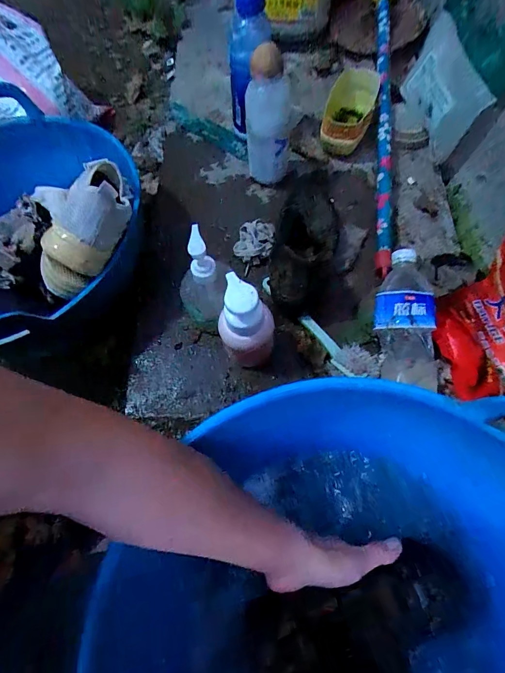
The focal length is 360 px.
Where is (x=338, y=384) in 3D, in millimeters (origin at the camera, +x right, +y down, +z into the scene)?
(73, 40, 303)

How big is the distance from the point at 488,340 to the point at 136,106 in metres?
0.886

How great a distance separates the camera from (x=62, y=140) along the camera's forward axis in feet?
1.935

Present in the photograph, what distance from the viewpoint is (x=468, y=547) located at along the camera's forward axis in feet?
1.175

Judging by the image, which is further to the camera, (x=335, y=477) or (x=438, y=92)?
(x=438, y=92)

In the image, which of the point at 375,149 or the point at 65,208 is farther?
the point at 375,149

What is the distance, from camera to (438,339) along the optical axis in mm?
493

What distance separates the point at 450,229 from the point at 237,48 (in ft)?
1.420

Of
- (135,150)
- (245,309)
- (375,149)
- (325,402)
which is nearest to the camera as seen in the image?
(325,402)

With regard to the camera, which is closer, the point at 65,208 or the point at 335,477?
the point at 335,477

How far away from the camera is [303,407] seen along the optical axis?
32.6cm

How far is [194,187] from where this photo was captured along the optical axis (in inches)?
25.78

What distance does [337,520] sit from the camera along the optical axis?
0.390 meters

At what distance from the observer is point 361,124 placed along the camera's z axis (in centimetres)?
62.7

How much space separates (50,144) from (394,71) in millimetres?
710

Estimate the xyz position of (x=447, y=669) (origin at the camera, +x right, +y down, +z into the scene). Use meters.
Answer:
(0.187, 0.320, 0.345)

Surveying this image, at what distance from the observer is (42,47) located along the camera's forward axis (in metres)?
0.670

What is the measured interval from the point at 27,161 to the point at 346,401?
29.43 inches

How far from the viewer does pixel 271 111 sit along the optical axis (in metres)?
0.542

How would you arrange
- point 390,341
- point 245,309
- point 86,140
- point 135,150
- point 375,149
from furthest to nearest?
point 135,150 → point 375,149 → point 86,140 → point 390,341 → point 245,309

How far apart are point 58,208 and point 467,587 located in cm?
70.7

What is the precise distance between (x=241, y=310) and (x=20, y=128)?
0.571m

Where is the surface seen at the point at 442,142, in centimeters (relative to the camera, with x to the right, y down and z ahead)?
(31.7, -32.4, 59.9)
